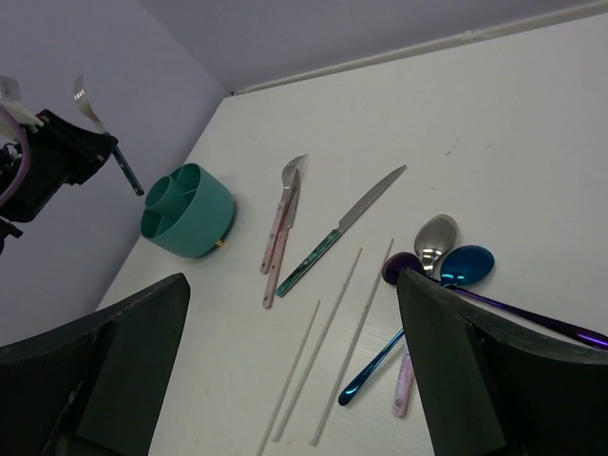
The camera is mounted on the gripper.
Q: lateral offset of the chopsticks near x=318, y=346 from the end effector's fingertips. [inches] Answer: Right 0.8in
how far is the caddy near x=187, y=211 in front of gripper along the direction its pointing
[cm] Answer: 29.9cm
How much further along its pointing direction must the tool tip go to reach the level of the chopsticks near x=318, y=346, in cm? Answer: 8.7cm
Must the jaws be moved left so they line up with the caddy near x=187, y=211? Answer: Yes
